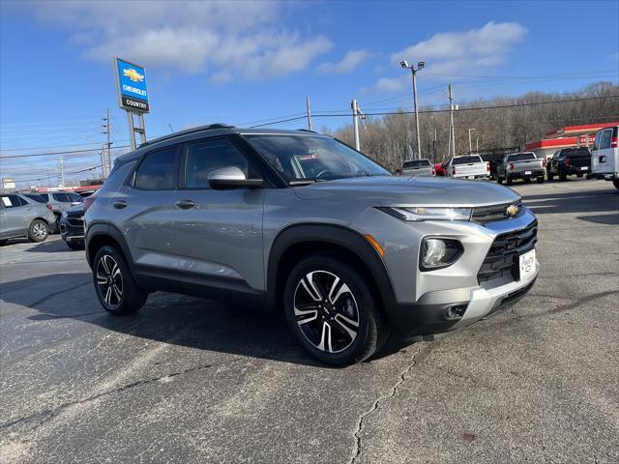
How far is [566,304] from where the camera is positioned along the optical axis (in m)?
4.52

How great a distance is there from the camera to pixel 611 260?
616cm

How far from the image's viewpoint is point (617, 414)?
8.52ft

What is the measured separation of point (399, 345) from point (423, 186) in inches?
52.2

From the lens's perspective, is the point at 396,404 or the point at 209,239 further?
the point at 209,239

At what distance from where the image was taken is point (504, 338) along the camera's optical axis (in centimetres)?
376

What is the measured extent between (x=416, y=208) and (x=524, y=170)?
25.7 metres

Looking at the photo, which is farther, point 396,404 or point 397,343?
point 397,343

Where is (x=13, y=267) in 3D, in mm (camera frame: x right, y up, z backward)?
(-6477, -771, -10289)

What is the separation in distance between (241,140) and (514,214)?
7.17 ft

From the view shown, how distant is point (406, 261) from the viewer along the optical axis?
9.45 ft

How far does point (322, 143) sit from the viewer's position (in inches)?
177

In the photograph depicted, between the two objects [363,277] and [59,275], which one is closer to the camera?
[363,277]

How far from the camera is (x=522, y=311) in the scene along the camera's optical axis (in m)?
4.39

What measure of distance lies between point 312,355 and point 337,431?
915 mm

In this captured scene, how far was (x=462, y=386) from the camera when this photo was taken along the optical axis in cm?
304

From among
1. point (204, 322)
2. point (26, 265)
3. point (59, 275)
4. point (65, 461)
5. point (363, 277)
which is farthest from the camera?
point (26, 265)

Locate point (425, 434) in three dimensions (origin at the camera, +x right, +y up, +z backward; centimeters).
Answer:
(62, -109, -254)

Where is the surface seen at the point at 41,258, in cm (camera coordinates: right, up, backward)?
(-654, -65, -1147)

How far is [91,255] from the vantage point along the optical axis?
18.6ft

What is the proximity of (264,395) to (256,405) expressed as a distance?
13 cm

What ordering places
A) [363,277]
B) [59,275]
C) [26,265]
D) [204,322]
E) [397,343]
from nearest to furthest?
1. [363,277]
2. [397,343]
3. [204,322]
4. [59,275]
5. [26,265]

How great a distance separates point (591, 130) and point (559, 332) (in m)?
64.3
